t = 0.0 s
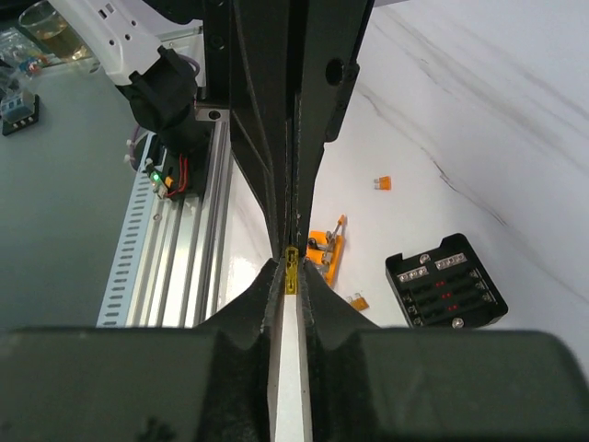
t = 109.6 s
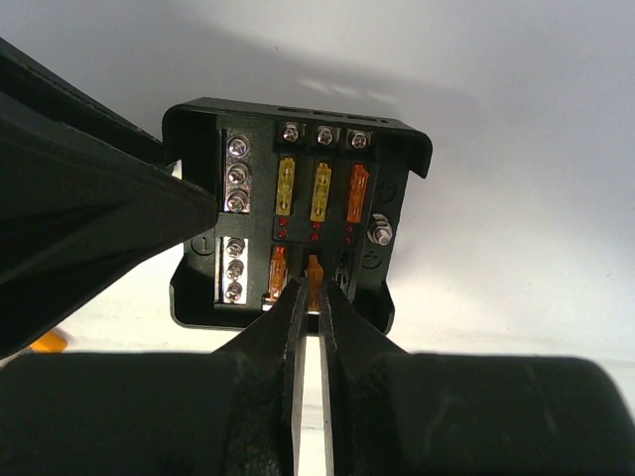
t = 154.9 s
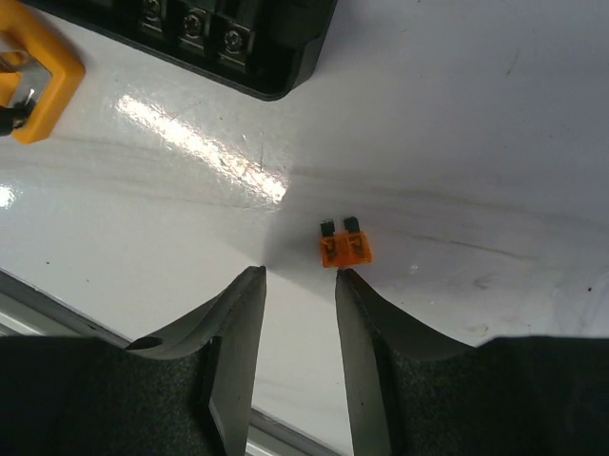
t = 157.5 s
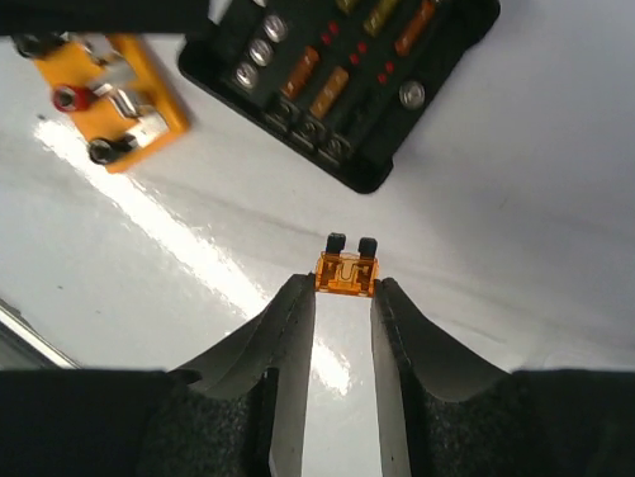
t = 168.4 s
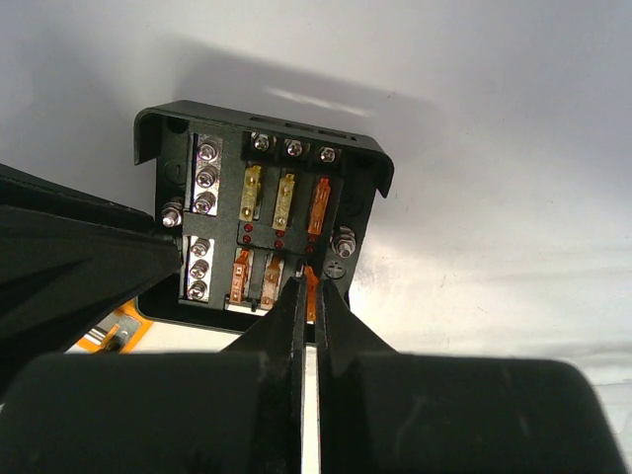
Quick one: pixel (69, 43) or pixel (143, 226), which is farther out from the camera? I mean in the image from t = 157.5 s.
pixel (143, 226)
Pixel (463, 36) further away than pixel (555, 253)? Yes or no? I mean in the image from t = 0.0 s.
yes
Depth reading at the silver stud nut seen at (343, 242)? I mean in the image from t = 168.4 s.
155 millimetres
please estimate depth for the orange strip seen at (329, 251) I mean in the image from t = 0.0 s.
405 millimetres
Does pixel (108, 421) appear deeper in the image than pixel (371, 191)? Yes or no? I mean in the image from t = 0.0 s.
no
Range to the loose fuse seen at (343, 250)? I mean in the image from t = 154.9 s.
141 millimetres
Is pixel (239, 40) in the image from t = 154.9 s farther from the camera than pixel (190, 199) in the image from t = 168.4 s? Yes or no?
no
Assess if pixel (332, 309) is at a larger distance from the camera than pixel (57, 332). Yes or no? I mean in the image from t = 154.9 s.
no
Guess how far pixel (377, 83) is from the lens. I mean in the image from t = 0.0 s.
544 millimetres
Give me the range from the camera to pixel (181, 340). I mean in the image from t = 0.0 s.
33 millimetres
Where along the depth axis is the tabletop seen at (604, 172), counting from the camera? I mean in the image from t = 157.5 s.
211 millimetres
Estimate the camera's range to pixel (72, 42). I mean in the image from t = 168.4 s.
141 millimetres
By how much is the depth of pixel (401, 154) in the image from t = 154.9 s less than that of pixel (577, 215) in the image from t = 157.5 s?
91 millimetres
